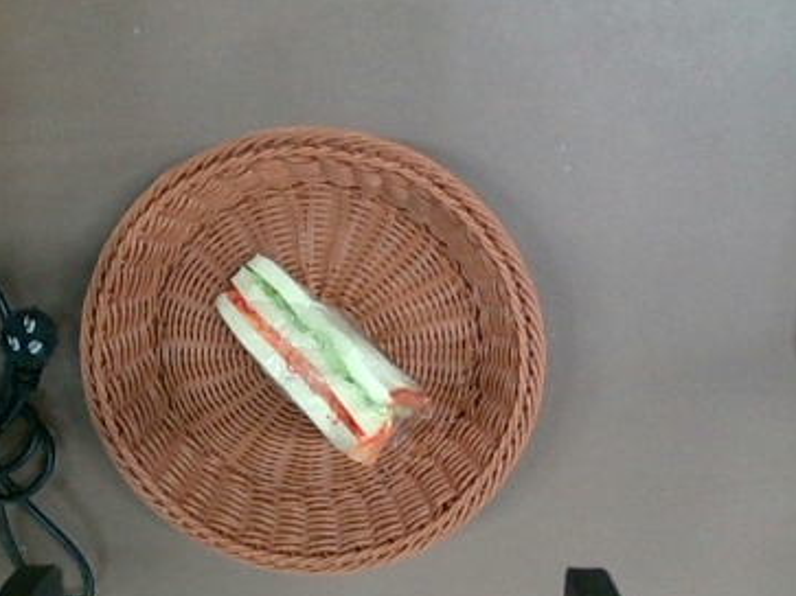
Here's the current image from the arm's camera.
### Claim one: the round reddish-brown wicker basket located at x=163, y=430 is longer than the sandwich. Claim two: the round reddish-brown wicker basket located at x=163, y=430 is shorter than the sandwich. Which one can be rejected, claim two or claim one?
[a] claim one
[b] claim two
b

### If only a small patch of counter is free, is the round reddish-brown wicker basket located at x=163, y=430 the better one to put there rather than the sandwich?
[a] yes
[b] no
b

